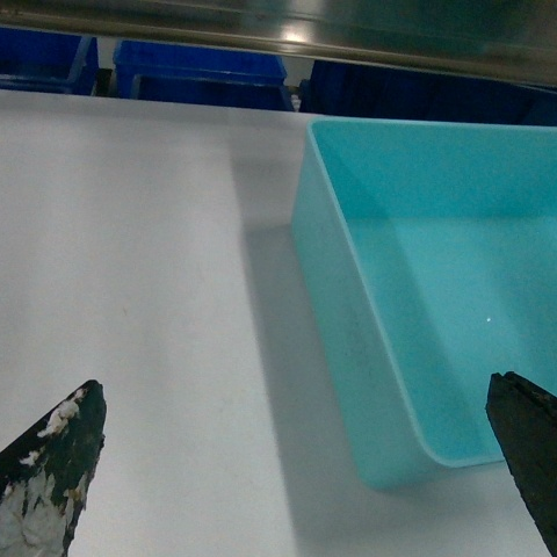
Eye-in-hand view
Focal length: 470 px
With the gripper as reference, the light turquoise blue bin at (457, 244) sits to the right.
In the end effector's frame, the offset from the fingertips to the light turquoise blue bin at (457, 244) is 6.8 inches right, 4.4 inches down and 12.2 inches forward.
